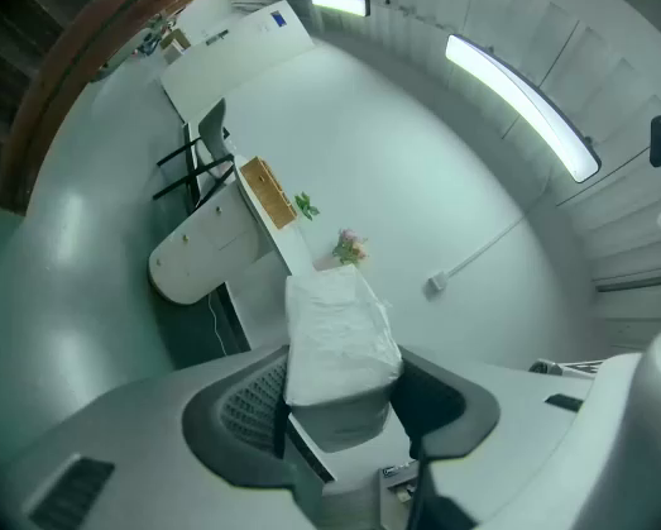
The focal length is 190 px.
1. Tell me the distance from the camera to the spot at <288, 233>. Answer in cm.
~99.2 centimeters
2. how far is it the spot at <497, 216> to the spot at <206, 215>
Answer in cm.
~180.5 centimeters
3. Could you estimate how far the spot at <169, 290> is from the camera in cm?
~89.2 centimeters
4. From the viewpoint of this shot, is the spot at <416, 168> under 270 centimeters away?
Yep
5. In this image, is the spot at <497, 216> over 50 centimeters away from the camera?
Yep
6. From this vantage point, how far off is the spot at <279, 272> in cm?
~133.4 centimeters
